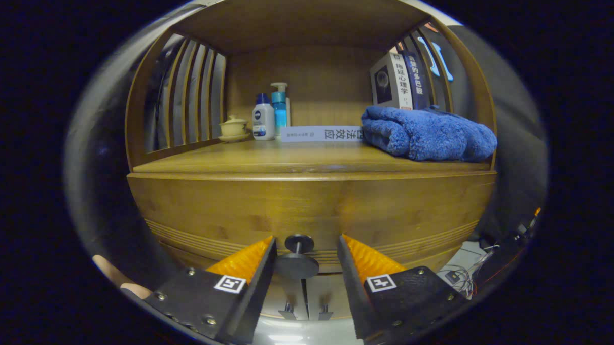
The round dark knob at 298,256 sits 10.9 centimetres from the camera.
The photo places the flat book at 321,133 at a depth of 31.3 centimetres.
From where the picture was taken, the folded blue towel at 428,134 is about 12.3 centimetres away.
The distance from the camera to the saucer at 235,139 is 40.0 centimetres.
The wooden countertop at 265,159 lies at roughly 15.7 centimetres from the camera.
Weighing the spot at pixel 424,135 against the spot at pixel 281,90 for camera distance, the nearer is the spot at pixel 424,135.
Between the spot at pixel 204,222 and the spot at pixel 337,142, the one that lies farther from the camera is the spot at pixel 337,142.
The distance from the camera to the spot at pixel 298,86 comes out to 43.5 centimetres.
